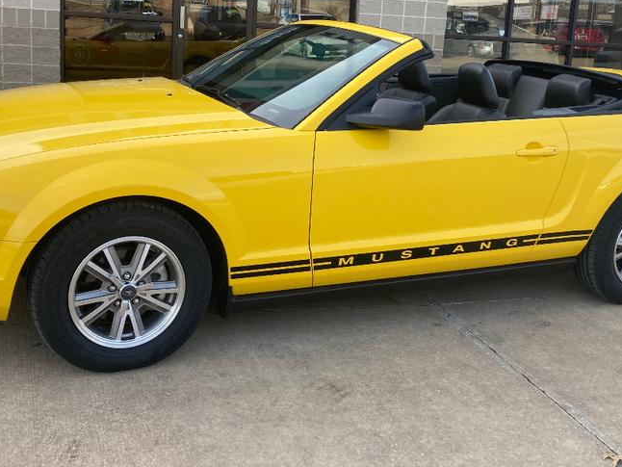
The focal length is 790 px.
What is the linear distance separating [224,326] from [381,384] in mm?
926

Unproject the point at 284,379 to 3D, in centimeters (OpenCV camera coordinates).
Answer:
(-12, 65, 358)

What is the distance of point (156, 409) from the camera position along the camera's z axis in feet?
10.7

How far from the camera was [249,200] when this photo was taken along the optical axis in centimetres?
352

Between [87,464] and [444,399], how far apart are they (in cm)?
151

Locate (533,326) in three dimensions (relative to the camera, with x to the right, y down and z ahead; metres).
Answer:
(1.21, 0.50, 4.37)

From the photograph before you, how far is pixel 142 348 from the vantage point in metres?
3.53

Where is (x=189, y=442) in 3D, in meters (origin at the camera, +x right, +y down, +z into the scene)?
(-0.46, 0.78, 3.03)

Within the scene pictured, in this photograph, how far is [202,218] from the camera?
3.50 m

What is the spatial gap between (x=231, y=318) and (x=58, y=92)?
59.4 inches

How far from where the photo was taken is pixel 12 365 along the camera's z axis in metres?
3.53

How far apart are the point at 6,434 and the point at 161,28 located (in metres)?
8.74

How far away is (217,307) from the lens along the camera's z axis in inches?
150

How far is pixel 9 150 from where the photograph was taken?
3207mm

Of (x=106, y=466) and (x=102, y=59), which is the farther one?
(x=102, y=59)

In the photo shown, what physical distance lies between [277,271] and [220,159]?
23.4 inches

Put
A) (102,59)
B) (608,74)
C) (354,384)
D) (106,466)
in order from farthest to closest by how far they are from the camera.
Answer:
1. (102,59)
2. (608,74)
3. (354,384)
4. (106,466)

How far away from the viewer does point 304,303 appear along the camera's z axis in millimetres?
4063

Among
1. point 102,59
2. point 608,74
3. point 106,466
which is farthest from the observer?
point 102,59

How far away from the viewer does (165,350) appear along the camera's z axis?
11.7 feet

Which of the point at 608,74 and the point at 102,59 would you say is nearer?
the point at 608,74

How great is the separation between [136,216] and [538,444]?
6.11 feet

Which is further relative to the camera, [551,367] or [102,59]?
[102,59]
